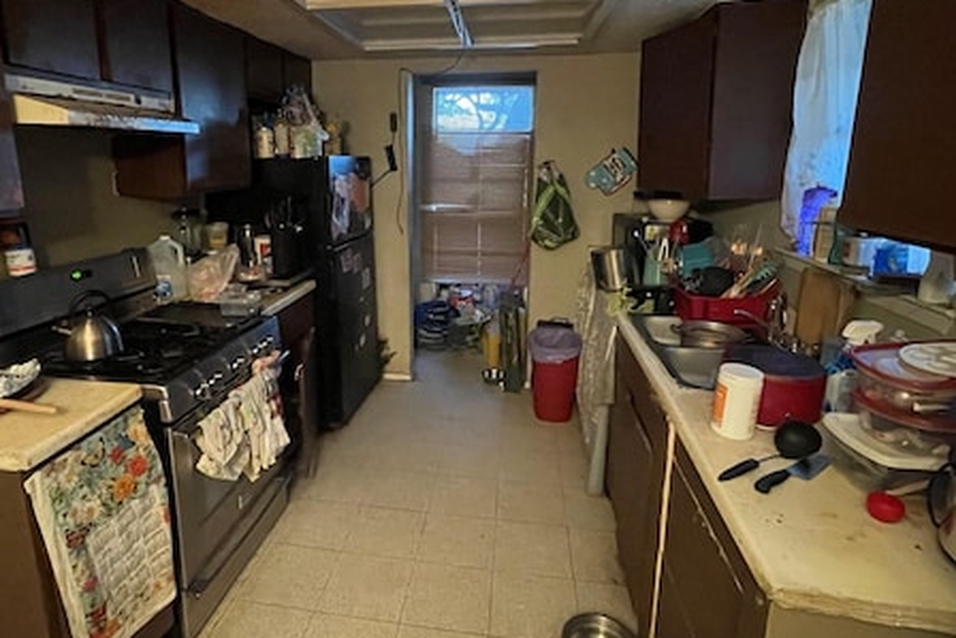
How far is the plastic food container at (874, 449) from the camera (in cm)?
107.5
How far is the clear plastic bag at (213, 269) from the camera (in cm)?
257.6
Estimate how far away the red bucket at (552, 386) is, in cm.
327.5
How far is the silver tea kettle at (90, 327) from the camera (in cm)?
177.7
